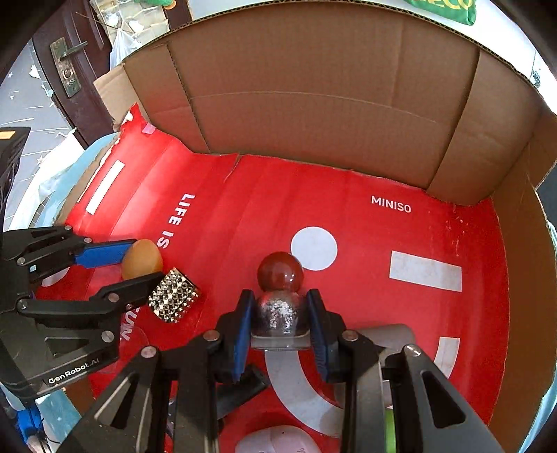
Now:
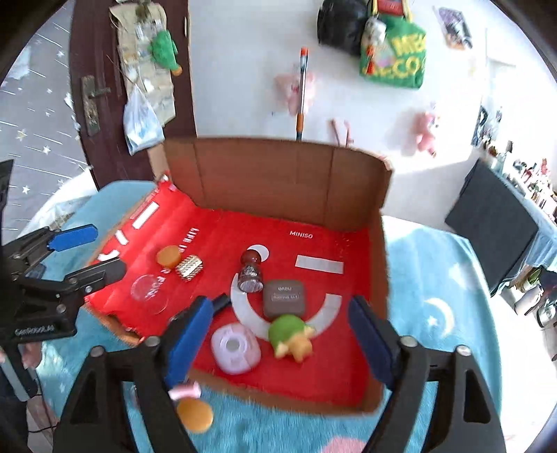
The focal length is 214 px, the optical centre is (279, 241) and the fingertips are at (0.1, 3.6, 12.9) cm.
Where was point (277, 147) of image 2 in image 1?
[355, 23]
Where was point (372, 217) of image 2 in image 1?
[509, 189]
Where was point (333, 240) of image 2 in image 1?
[444, 220]
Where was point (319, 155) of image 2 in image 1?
[449, 57]
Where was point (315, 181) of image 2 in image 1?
[432, 106]
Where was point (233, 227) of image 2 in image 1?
[259, 189]
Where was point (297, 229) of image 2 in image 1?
[383, 194]
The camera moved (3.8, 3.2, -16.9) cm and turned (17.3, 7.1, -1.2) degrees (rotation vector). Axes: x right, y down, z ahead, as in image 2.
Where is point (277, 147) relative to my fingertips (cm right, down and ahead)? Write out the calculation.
In image 1: (355, 23)
Lens distortion: too large to triangulate
Depth by eye: about 26.9 cm
Right of the camera: about -0.2 cm
Down from the camera: about -12.7 cm
From the fingertips = (right, down, depth) - fingertips = (-0.2, -12.7, 26.9) - (0.1, 3.6, 12.9) = (-0.3, -16.3, 14.0) cm
Between the fingers? no
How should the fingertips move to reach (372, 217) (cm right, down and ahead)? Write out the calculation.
In image 1: (509, 189)
Lens distortion: too large to triangulate
Depth by eye: about 28.6 cm
Right of the camera: about 13.4 cm
Down from the camera: about -3.5 cm
From the fingertips = (right, down, depth) - fingertips = (13.4, -3.5, 28.6) - (0.1, 3.6, 12.9) = (13.3, -7.1, 15.7) cm
Between the fingers? no
